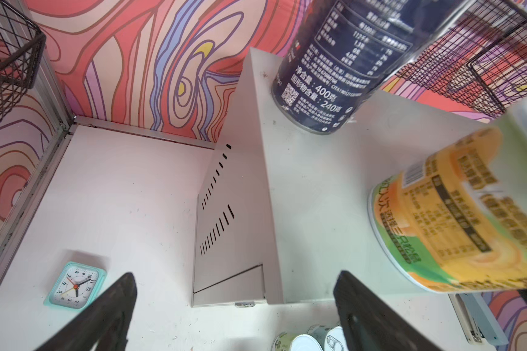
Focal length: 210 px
From the end effector fingertips to the teal clock located at (81, 279) it is 36.6 centimetres.
